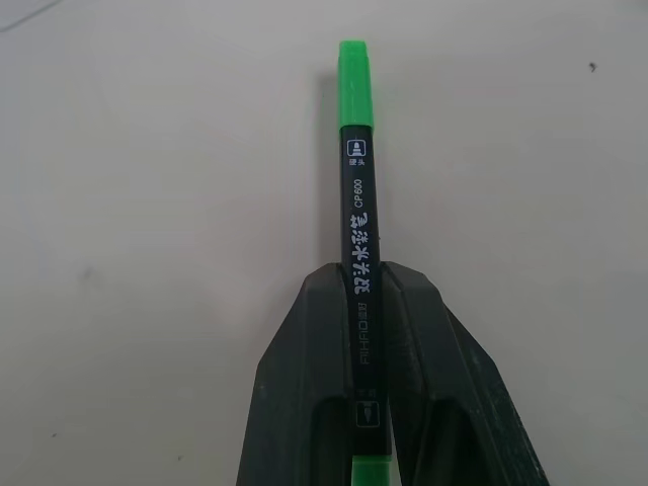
The marker at pixel (359, 274) is how far from the bright green cap at pixel (354, 83)?
Options: 0.056 m | 0.013 m | 0.027 m

0.056 m

Can you tell how far the bright green cap at pixel (354, 83) is from the camera?
Options: 0.319 m | 0.112 m | 0.066 m | 0.189 m

0.112 m

How far does the spot at pixel (341, 277) lie from the point of view of this shot?
Options: 0.160 m | 0.087 m

0.087 m

How far is the marker at pixel (359, 274) from me, looking through this camera?
Options: 0.181 m | 0.680 m | 0.093 m | 0.350 m

0.093 m

Is it the spot at pixel (399, 345) or the spot at pixel (372, 219) that's closer to the camera?
Options: the spot at pixel (372, 219) | the spot at pixel (399, 345)

the spot at pixel (399, 345)

If I'm looking through this camera, how far away is the spot at pixel (355, 204)?
Options: 0.058 m | 0.098 m

0.098 m

Depth check: which is nearer the camera, the spot at pixel (457, 322) or the spot at pixel (299, 111)?
Options: the spot at pixel (299, 111) | the spot at pixel (457, 322)

the spot at pixel (457, 322)

